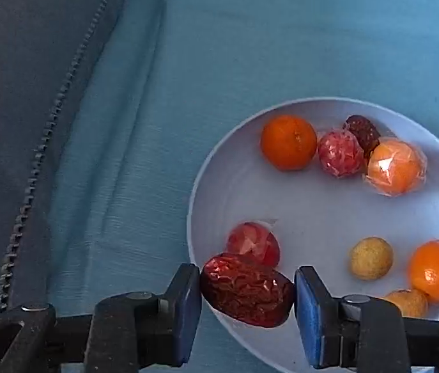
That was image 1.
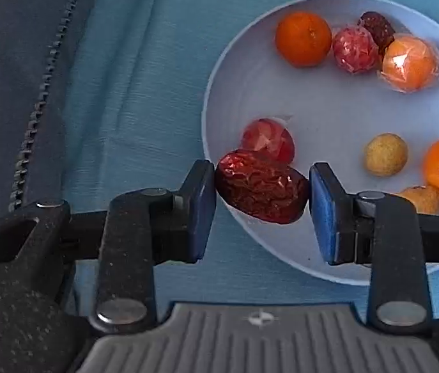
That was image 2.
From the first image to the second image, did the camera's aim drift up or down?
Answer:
Down.
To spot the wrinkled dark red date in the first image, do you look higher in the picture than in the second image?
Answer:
No.
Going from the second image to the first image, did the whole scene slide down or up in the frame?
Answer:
Down.
